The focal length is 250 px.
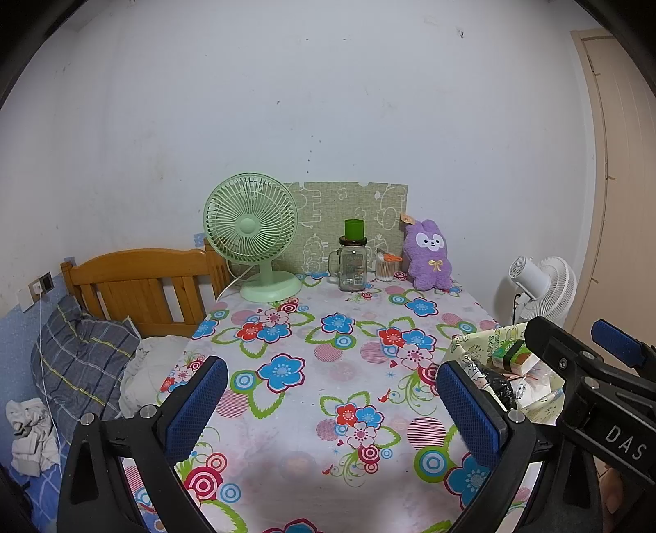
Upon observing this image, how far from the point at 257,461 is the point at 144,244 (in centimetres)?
82.6

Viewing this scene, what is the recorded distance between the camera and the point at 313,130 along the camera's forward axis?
62.0 centimetres

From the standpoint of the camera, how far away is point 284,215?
1.707ft

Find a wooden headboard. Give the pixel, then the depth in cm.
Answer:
[143,282], 74.5 cm

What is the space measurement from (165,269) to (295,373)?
636mm

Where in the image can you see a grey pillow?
[77,356]

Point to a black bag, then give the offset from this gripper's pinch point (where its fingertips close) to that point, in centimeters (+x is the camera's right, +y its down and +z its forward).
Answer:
[498,385], offset (21.7, 9.3, 12.4)

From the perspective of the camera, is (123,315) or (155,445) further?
(123,315)

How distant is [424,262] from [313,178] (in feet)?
1.293

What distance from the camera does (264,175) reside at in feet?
1.566

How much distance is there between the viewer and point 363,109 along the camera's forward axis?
0.596 metres

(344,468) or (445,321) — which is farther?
(445,321)

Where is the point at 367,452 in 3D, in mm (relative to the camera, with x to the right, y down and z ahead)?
(47, 210, 268)

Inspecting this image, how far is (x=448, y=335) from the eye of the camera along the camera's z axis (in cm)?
48.3

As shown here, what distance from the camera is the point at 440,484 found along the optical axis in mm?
210

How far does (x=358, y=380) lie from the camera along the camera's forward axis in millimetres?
390

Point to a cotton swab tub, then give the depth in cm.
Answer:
[385, 266], 72.0 cm

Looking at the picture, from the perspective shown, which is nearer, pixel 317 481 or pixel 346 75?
pixel 317 481

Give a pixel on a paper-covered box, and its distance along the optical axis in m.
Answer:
(461, 348), 0.298 m

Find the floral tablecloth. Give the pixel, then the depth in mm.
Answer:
(328,328), 524 mm

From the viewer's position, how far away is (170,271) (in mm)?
734

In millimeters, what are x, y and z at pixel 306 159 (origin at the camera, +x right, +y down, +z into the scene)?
(-71, -365, 657)

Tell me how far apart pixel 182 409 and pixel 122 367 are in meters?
0.867
